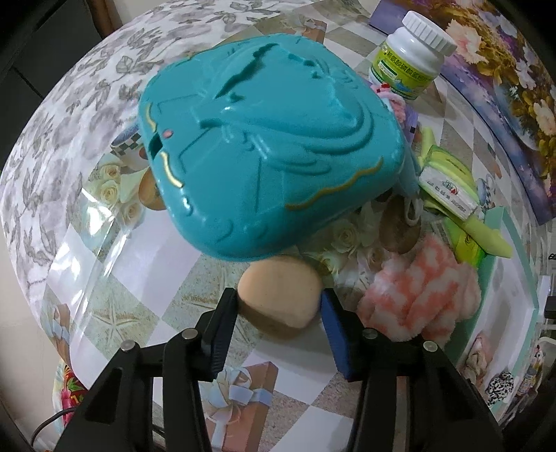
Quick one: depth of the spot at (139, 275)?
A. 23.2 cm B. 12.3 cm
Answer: B. 12.3 cm
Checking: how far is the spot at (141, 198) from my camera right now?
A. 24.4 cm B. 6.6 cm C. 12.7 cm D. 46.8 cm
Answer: C. 12.7 cm
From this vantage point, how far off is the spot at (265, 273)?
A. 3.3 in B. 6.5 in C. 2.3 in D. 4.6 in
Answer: D. 4.6 in
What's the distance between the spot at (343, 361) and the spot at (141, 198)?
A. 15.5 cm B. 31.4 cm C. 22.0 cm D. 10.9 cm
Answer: A. 15.5 cm
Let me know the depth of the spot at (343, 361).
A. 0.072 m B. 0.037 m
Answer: A. 0.072 m
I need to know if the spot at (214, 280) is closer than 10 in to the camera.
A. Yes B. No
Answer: A. Yes
